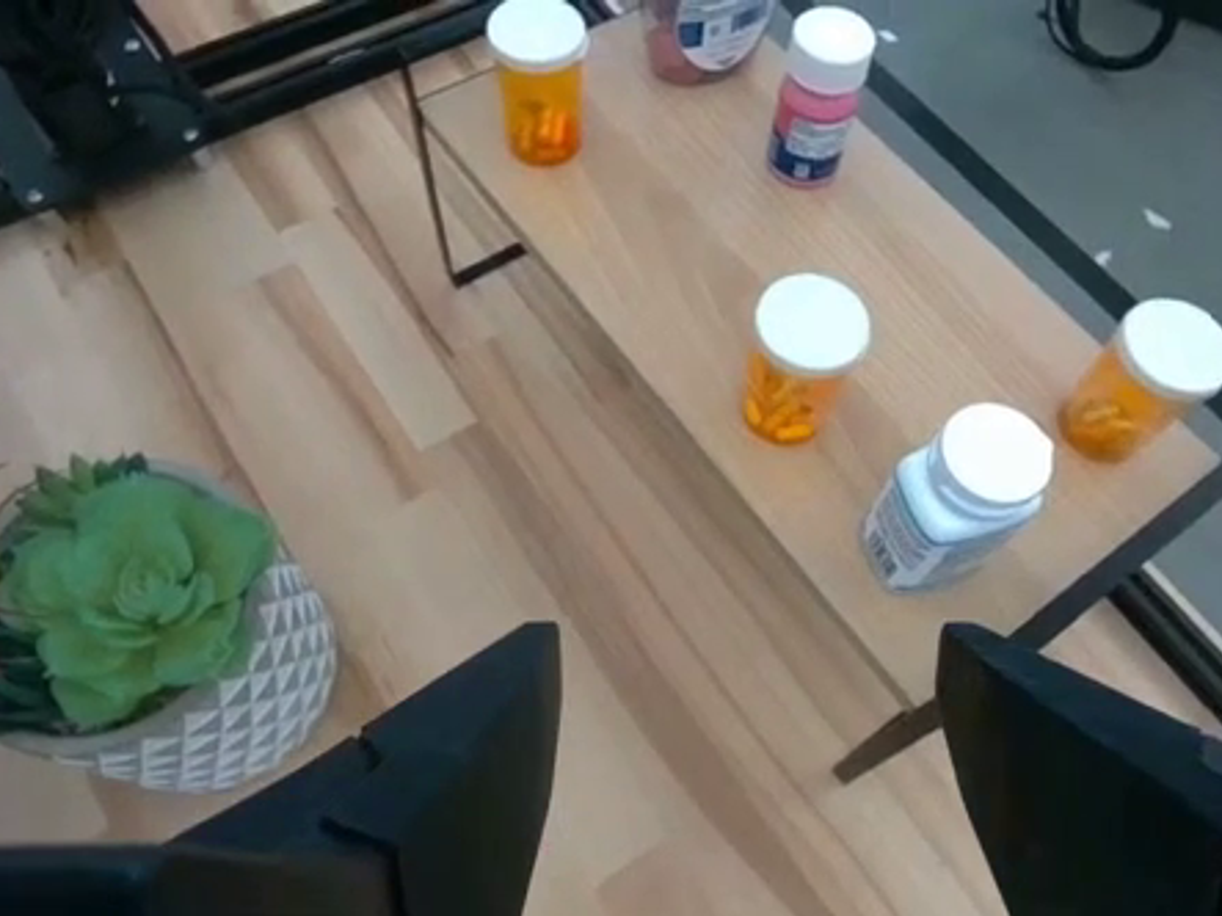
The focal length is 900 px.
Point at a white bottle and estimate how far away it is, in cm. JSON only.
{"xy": [961, 498], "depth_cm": 30.9}
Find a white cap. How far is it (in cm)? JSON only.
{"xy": [1173, 349], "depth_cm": 35.5}
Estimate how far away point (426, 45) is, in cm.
69.6
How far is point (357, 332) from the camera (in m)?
0.587
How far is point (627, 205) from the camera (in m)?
0.453
